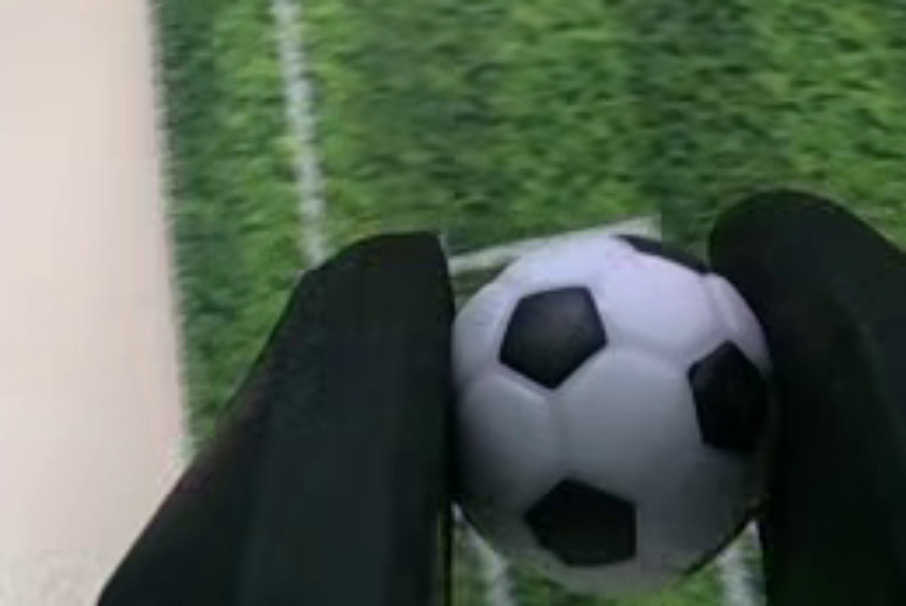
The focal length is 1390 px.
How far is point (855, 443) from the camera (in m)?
0.071
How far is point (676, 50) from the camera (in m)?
0.137
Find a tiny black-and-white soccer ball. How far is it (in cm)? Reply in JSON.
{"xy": [606, 401], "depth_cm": 8.0}
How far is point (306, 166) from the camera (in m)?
0.134
